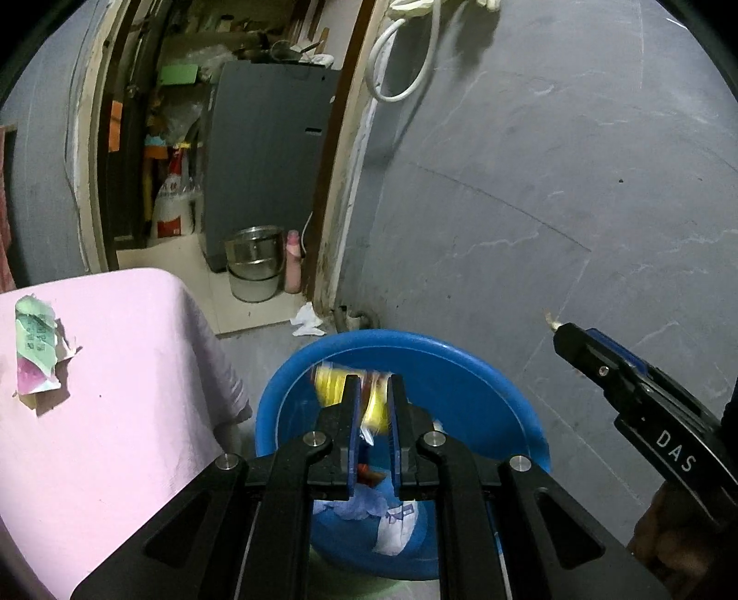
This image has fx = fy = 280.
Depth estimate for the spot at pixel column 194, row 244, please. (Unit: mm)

1199

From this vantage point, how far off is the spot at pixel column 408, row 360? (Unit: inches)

13.3

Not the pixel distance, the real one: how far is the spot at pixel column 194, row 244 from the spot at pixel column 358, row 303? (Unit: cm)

91.7

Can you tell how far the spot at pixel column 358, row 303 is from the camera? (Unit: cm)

100.2

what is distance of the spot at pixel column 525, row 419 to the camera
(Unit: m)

0.246

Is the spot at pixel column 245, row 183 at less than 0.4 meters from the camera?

Nope

